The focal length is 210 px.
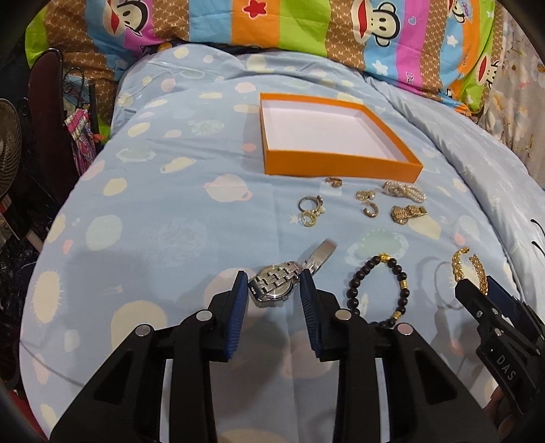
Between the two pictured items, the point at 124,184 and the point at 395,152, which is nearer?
the point at 124,184

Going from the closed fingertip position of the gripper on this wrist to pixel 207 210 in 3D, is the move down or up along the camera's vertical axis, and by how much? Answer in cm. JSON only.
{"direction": "up", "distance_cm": 4.5}

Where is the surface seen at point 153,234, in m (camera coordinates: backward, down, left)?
(-0.167, 0.012, 0.107)

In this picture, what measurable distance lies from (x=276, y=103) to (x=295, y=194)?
0.227m

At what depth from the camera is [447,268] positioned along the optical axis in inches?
6.33

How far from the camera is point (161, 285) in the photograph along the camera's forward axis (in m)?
0.140

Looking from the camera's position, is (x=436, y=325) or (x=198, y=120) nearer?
(x=436, y=325)

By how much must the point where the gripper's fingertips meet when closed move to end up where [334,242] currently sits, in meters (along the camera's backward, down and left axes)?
(-0.044, -0.017, -0.053)

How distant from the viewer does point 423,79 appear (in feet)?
1.648

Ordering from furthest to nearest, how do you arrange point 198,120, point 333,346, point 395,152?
point 198,120
point 395,152
point 333,346

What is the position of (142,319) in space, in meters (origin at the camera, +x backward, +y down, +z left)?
(-0.121, 0.073, 0.096)

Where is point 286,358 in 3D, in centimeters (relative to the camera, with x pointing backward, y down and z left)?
(-11.6, 8.9, -0.9)

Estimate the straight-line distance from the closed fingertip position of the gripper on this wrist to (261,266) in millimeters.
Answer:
28

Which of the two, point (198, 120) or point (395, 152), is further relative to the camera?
point (198, 120)

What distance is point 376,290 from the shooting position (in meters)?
0.148

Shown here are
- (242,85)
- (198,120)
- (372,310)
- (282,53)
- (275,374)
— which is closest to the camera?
(275,374)

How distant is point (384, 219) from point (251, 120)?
9.59 inches

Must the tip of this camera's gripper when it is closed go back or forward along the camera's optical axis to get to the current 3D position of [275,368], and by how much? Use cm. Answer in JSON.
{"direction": "back", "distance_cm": 2.0}

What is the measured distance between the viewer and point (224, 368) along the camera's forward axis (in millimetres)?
108

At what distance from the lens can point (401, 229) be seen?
7.39 inches

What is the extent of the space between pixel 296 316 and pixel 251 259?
0.055 meters

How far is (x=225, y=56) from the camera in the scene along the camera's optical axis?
44.7 cm

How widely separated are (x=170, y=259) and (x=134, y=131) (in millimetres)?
278

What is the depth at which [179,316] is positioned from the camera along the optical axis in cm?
12.7

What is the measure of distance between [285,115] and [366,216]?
0.228m

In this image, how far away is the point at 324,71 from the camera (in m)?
0.454

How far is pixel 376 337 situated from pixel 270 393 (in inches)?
3.34
